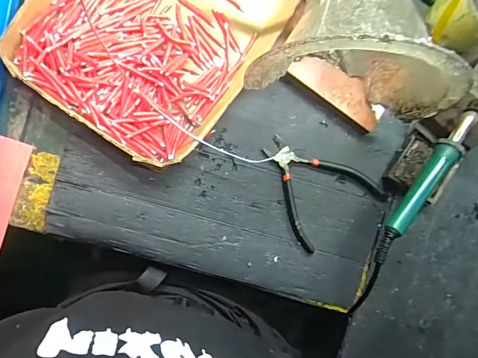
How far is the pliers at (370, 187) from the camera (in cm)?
48.1
